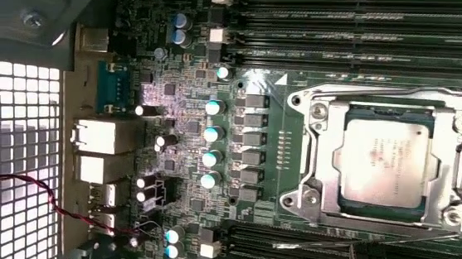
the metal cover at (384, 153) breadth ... 1.5 inches
